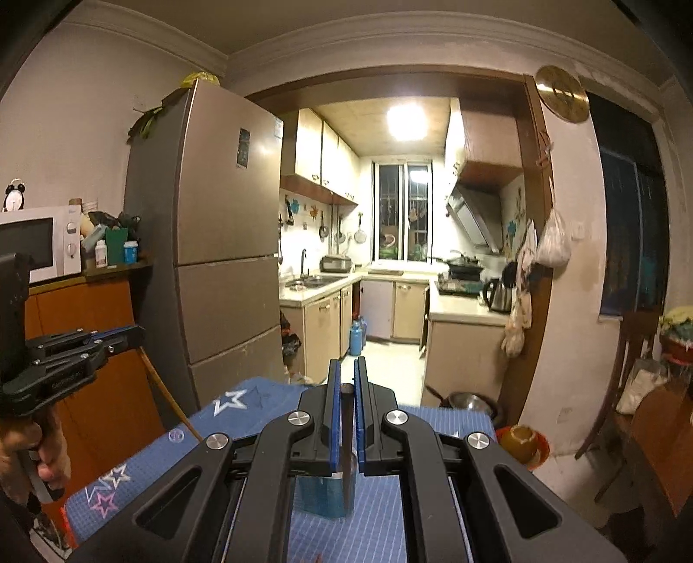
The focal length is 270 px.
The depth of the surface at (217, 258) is 88.9 cm.
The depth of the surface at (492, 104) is 108.2 cm.
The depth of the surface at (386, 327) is 305.0 cm.
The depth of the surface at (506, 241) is 165.3 cm.
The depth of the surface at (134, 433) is 72.5 cm.
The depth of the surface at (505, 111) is 106.8 cm.
